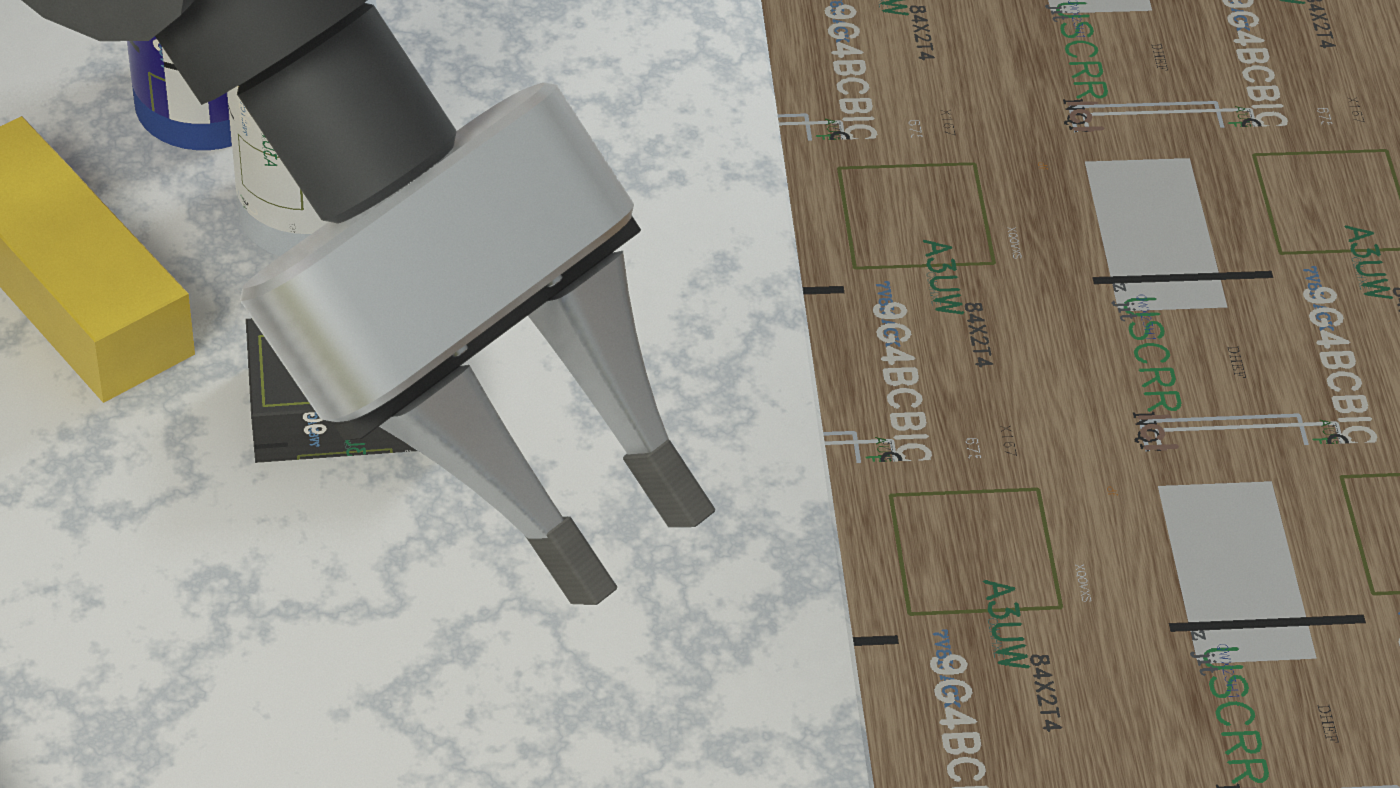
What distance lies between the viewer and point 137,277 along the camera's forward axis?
125.3 cm

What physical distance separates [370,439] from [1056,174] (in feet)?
4.223

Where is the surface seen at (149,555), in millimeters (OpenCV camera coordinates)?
(-197, 58, 1213)

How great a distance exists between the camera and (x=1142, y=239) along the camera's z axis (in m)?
2.419

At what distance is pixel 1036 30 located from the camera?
2558 millimetres

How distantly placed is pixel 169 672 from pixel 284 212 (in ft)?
0.664

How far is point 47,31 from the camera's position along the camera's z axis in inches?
54.69

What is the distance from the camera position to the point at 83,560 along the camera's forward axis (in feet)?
3.971

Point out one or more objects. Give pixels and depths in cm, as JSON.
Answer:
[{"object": "block", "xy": [84, 272], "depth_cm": 125.4}]

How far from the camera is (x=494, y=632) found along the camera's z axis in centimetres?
119.7

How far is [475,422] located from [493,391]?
35.1 centimetres

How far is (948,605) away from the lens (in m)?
2.195

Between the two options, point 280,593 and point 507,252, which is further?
point 280,593

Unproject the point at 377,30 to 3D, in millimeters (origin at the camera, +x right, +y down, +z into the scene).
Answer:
(-87, -98, 911)

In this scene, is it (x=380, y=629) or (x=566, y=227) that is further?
(x=380, y=629)

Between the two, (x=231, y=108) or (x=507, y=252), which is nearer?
(x=507, y=252)

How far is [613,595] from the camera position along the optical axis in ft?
3.970

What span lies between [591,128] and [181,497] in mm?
245
